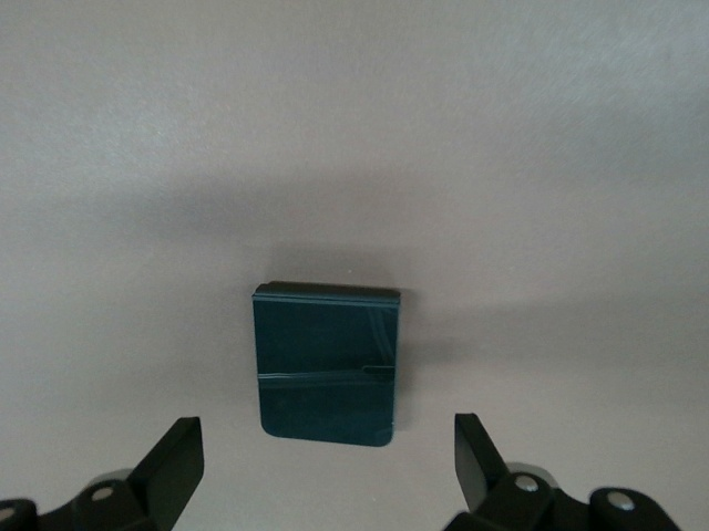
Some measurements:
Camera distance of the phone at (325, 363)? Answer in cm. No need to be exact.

~20cm.

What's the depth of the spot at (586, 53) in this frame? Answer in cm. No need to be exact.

~17cm.

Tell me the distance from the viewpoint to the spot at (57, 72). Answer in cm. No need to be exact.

~20cm.

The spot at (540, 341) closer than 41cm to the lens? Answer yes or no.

Yes.

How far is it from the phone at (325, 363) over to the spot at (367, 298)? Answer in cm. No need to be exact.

~4cm.

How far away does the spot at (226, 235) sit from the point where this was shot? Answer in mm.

~214mm.

